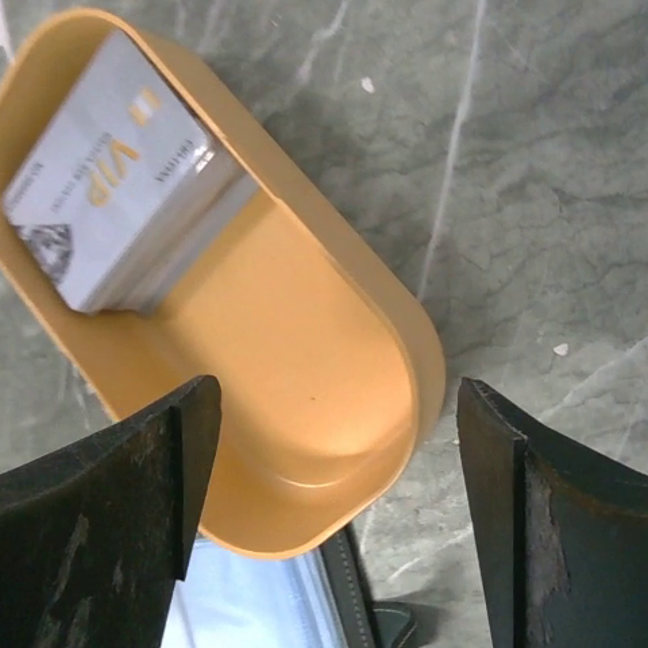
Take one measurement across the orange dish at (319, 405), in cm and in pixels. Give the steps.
Physical span: about 10.5 cm
Edge pixels: (77, 366), (309, 181)
Apparent span = sqrt((309 - 77)^2 + (366 - 181)^2) = 297 px
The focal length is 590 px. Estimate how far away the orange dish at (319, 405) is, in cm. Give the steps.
Depth = focal length * physical span / apparent span = 590 * 10.5 / 297 = 20.9 cm
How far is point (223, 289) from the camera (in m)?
0.23
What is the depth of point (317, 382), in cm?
21.6
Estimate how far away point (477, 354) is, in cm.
19.6
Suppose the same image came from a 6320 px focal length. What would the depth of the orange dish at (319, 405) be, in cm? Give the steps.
Depth = focal length * physical span / apparent span = 6320 * 10.5 / 297 = 223.4 cm
